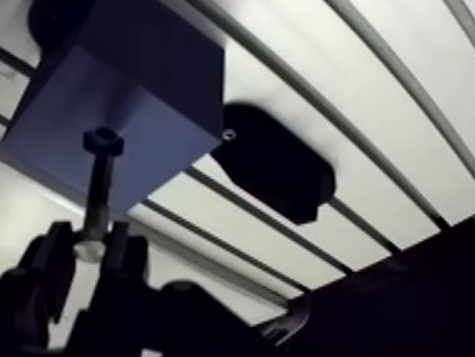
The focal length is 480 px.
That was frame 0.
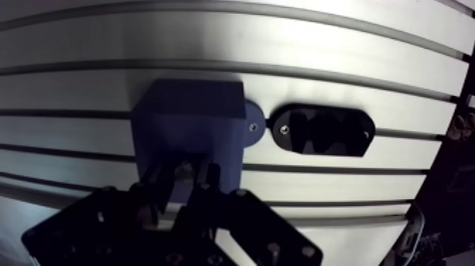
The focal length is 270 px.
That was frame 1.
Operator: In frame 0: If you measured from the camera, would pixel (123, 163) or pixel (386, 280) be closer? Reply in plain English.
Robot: Pixel (123, 163) is closer to the camera.
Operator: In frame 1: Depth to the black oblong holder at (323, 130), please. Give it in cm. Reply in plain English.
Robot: I'd estimate 21.6 centimetres.
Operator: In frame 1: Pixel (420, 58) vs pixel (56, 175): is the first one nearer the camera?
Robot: Yes.
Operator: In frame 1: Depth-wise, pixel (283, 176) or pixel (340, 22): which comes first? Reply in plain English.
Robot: Going with pixel (340, 22).
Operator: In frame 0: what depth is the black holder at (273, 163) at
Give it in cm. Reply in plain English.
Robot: The depth is 28.0 centimetres.
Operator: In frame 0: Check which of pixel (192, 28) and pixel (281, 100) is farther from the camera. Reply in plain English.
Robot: Pixel (281, 100), by depth.
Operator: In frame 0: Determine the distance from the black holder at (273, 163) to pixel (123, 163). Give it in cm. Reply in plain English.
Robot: My estimate is 9.8 centimetres.
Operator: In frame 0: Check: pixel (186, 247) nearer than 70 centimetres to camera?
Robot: Yes.
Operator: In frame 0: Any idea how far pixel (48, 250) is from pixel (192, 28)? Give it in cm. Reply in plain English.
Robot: About 14.1 centimetres apart.
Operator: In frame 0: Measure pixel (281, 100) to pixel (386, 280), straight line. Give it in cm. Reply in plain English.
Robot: They're about 222.4 centimetres apart.
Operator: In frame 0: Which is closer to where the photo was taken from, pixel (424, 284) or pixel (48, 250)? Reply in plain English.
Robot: Pixel (48, 250), it seems.
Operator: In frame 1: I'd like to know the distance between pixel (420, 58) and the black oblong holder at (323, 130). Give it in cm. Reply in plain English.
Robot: Around 12.8 centimetres.
